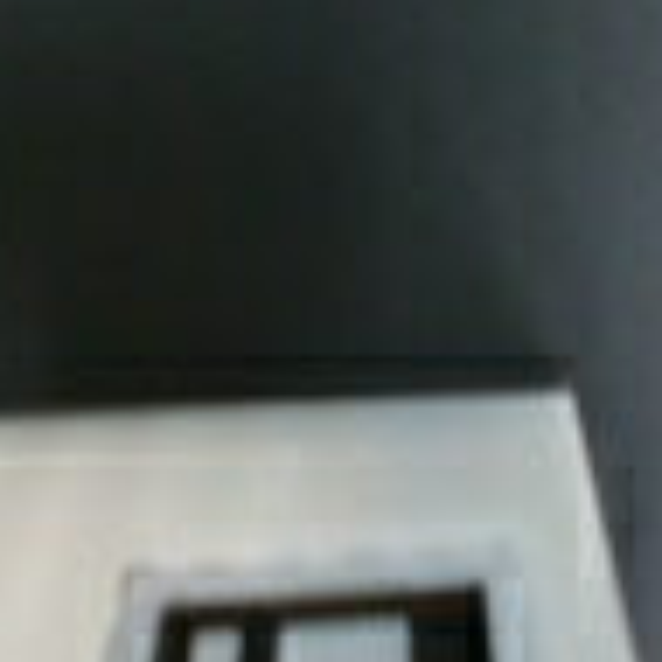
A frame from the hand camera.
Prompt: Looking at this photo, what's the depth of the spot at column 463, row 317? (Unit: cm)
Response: The spot at column 463, row 317 sits about 8.1cm away.

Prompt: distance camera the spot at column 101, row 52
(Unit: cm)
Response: About 7.8cm from the camera.

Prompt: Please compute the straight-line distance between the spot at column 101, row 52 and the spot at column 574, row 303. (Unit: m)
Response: My estimate is 0.036m.

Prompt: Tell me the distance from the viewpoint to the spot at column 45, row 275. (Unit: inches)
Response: 3.2in from the camera.

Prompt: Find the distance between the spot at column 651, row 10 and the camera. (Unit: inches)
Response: Close to 3.0in.

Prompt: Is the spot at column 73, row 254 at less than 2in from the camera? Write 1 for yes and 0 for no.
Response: 0

